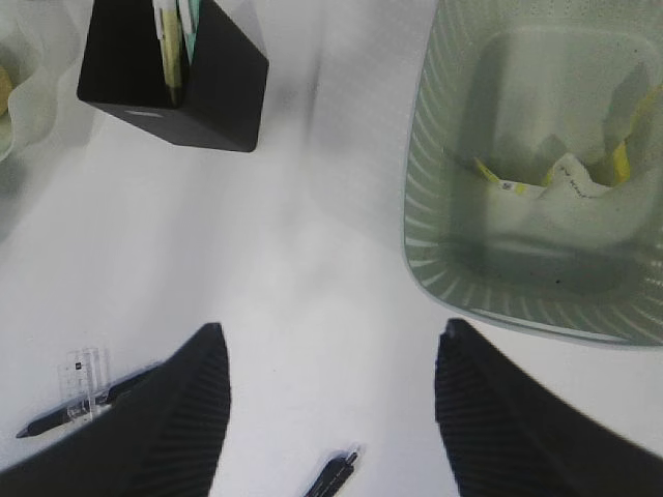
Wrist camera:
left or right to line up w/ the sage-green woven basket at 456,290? right
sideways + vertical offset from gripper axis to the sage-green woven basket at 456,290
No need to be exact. 0.07 m right / 0.08 m down
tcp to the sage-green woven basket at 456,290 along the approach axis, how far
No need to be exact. 0.14 m
